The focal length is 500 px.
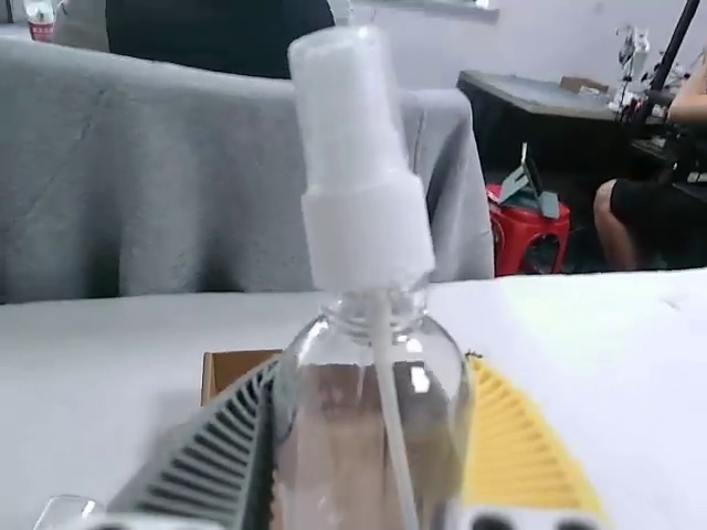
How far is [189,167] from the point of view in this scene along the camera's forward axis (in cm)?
40.4

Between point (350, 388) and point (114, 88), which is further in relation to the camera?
point (114, 88)

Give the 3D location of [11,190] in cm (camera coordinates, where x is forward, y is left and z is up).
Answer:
(39.1, 26.8, 6.0)

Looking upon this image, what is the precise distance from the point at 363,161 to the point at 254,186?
35.7cm

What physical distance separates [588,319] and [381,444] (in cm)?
47.0

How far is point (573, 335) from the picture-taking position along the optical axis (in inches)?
18.72

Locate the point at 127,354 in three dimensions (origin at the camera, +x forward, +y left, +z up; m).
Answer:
(0.373, 0.169, -0.065)

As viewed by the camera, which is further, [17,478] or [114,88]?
[114,88]

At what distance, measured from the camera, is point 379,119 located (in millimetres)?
82

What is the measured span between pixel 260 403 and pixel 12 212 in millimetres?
400

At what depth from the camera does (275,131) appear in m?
0.401

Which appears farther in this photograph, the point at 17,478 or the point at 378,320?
the point at 17,478

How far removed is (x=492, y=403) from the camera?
0.097 m

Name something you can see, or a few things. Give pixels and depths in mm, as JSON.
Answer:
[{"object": "cardboard box", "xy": [230, 370], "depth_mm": 329}, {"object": "bottle", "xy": [370, 431], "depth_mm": 92}]

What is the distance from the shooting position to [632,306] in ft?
1.762

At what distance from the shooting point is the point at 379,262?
0.084 metres

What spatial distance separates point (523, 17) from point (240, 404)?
254.5 cm

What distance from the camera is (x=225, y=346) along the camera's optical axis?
1.296 feet
